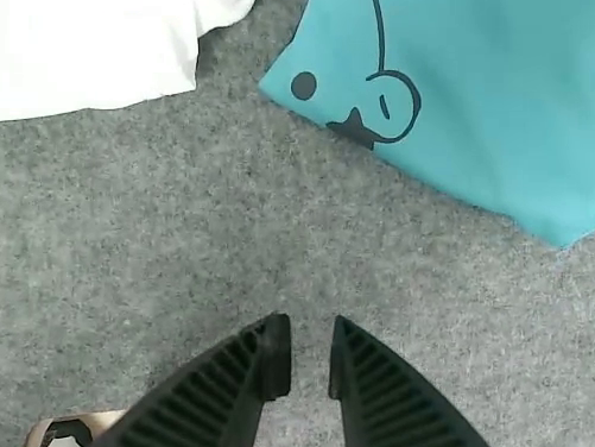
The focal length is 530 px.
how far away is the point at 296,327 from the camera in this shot The camera is 25.0 cm from the point at 296,327.
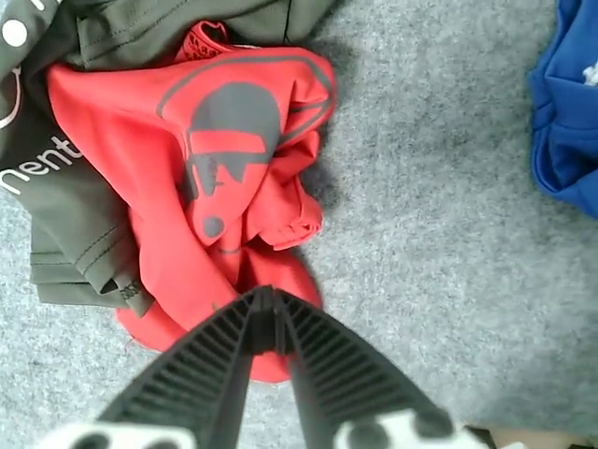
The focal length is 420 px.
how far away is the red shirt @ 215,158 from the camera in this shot The camera is 17.4 cm from the red shirt @ 215,158.
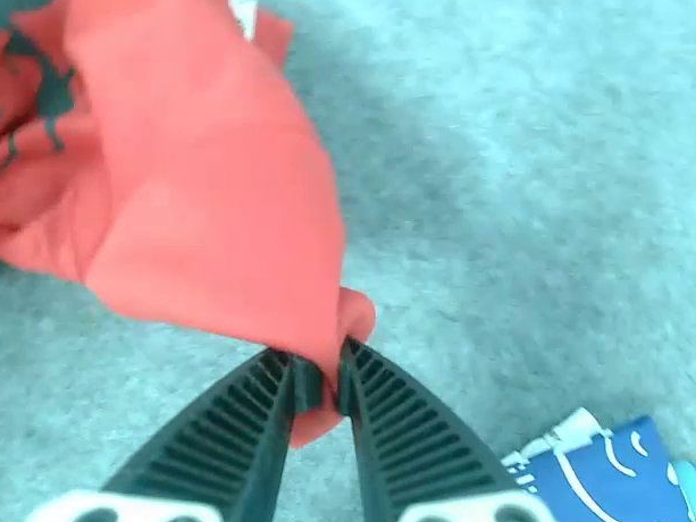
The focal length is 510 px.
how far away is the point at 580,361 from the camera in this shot The camera is 29.7 cm from the point at 580,361.
